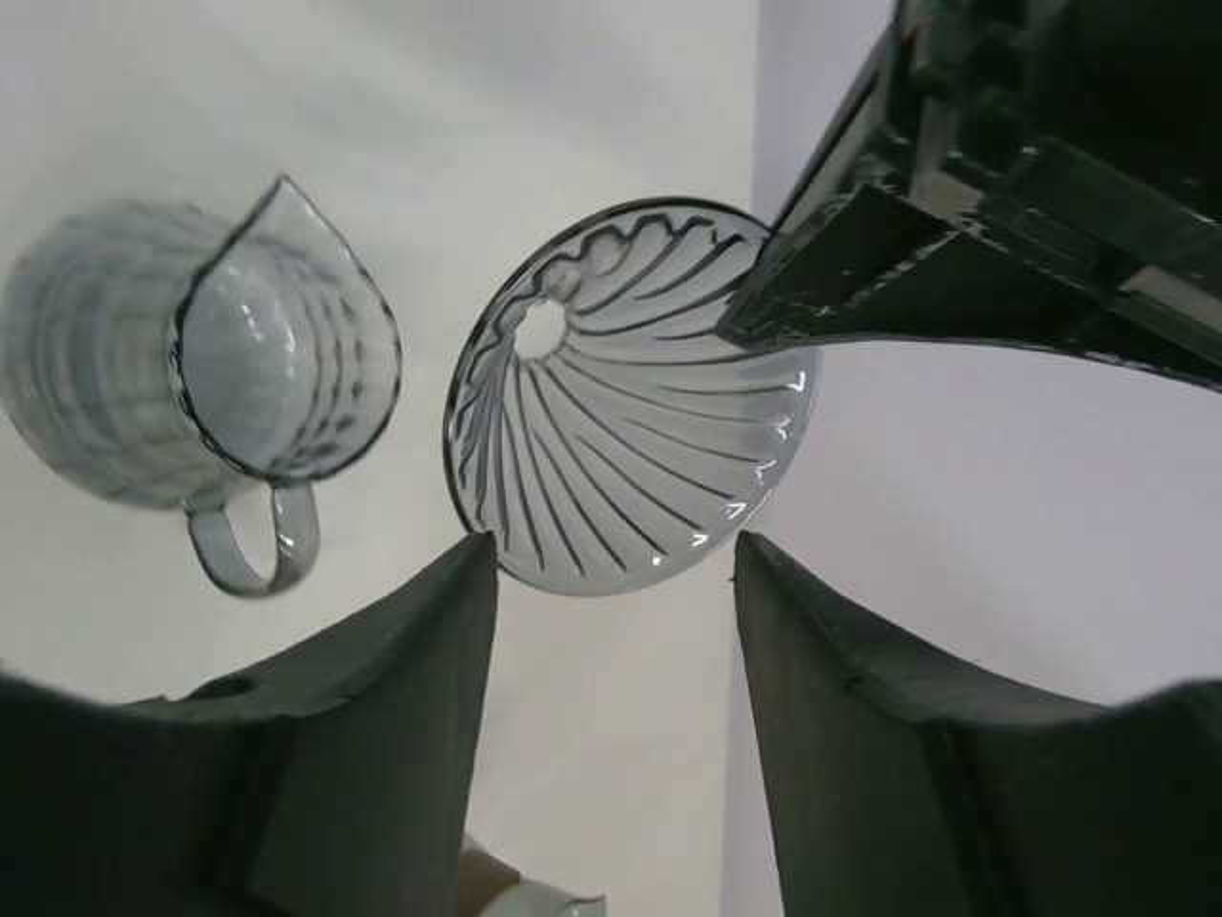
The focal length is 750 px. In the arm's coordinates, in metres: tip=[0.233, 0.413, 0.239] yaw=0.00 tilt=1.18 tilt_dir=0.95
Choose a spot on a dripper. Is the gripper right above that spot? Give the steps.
Dripper: at (631, 392)
Going straight down, the gripper lands at: (198, 492)
Offset right in the picture: about 0.065 m
Offset up in the picture: about 0.031 m
Picture right, in the arm's axes = (cos(yaw), sin(yaw)) = (cos(0.00), sin(0.00)) = (1.000, 0.000)
Picture up, in the arm's axes = (-sin(yaw), cos(yaw)) = (0.000, 1.000)
Move = offset right * picture right + offset up * picture up = 0.065 * (1.000, 0.000) + 0.031 * (0.000, 1.000) = (0.065, 0.031) m
Goal = tip + move = (0.233, 0.413) + (0.065, 0.031) = (0.298, 0.444) m
Length of the move = sqrt(0.065^2 + 0.031^2) = 0.072 m
Lined up (within 0.02 m)? 0.072 >= 0.02, so no
